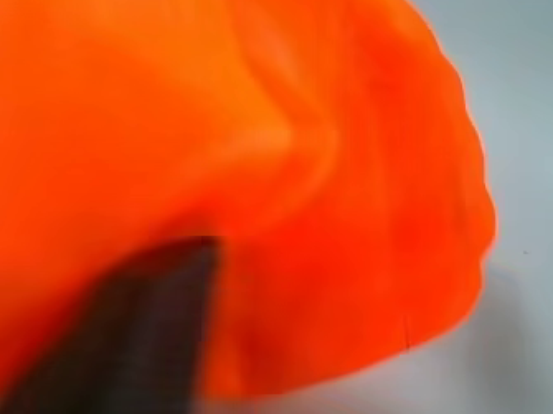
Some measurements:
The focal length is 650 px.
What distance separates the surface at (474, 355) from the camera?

Around 131 mm

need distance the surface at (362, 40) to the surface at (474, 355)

Around 67 mm

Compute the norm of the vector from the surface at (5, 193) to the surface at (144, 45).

Around 28 mm

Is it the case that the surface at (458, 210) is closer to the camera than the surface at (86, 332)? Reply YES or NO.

NO

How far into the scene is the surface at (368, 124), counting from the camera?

Around 113 mm

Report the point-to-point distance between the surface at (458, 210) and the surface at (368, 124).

Around 23 mm

